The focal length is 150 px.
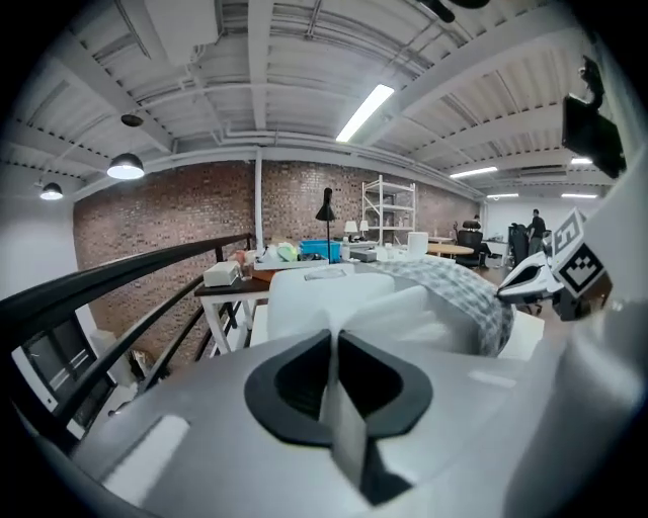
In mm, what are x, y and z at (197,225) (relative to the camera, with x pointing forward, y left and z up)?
(2303, 2398, 565)

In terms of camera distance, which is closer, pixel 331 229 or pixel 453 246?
pixel 453 246

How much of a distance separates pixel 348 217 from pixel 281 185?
1.493 meters

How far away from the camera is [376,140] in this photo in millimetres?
2320

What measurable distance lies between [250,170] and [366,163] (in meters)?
2.430

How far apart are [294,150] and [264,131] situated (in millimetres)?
733

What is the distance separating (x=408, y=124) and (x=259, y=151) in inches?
108.38

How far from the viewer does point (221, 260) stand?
117.0 cm

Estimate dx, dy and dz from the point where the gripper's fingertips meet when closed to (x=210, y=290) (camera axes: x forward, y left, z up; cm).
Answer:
(52.3, 58.5, -11.9)

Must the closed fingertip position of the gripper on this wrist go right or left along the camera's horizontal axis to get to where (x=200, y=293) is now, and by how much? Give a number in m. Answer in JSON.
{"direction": "left", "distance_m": 0.628}

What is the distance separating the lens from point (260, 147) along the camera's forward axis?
2343 mm

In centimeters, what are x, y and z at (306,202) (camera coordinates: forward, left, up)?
(288.1, 42.7, 103.2)

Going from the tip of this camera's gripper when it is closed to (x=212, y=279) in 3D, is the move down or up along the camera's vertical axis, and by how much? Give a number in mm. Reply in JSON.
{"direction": "down", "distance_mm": 70}

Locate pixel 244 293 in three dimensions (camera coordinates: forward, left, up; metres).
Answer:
(0.687, 0.410, -0.188)

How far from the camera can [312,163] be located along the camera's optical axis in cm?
279.1

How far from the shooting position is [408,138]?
2538 mm

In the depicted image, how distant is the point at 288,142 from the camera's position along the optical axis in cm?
224.5

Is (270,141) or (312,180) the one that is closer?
(270,141)

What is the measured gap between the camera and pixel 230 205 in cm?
245.7

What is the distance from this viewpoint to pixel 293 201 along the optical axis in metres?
2.798

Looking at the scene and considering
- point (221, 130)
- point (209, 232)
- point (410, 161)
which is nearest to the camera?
point (221, 130)

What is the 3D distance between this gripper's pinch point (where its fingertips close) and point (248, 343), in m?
1.606

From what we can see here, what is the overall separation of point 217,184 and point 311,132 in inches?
80.28

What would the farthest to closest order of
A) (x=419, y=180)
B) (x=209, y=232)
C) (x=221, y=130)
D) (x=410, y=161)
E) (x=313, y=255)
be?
(x=419, y=180), (x=410, y=161), (x=209, y=232), (x=221, y=130), (x=313, y=255)

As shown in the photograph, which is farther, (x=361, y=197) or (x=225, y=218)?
(x=361, y=197)

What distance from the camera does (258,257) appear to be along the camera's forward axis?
0.742 m

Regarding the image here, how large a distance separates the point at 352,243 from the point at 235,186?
2.359m
